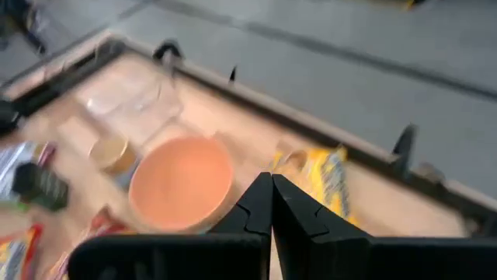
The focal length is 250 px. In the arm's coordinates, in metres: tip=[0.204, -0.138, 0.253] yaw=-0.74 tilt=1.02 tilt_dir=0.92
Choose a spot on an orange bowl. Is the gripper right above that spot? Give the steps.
Orange bowl: at (181, 183)
Going straight down, the gripper lands: below the picture
Error right in the picture ≈ -0.162 m
Error up in the picture ≈ 0.149 m
Picture right, in the arm's axes = (cos(yaw), sin(yaw)) = (cos(-0.74), sin(-0.74)) = (0.738, -0.674)
Picture up, in the arm's axes = (-sin(yaw), cos(yaw)) = (0.674, 0.738)
Move = error right × picture right + error up × picture up = -0.162 × (0.738, -0.674) + 0.149 × (0.674, 0.738) = (-0.019, 0.219) m
New position = tip + move = (0.204, -0.138) + (-0.019, 0.219) = (0.185, 0.081) m
Length of the move = √((-0.019)² + 0.219²) = 0.220 m
Lined up (within 0.02 m)? 0.220 ≥ 0.02, so no
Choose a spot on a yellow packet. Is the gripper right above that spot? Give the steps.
Yellow packet: at (326, 183)
Going straight down, the gripper lands: below the picture
Error right in the picture ≈ 0.067 m
Error up in the picture ≈ 0.119 m
Picture right, in the arm's axes = (cos(yaw), sin(yaw)) = (cos(-0.74), sin(-0.74)) = (0.738, -0.674)
Picture up, in the arm's axes = (-sin(yaw), cos(yaw)) = (0.674, 0.738)
Move = error right × picture right + error up × picture up = 0.067 × (0.738, -0.674) + 0.119 × (0.674, 0.738) = (0.130, 0.043) m
New position = tip + move = (0.204, -0.138) + (0.130, 0.043) = (0.334, -0.095) m
Length of the move = √(0.130² + 0.043²) = 0.137 m
Lined up (within 0.02 m)? 0.137 ≥ 0.02, so no
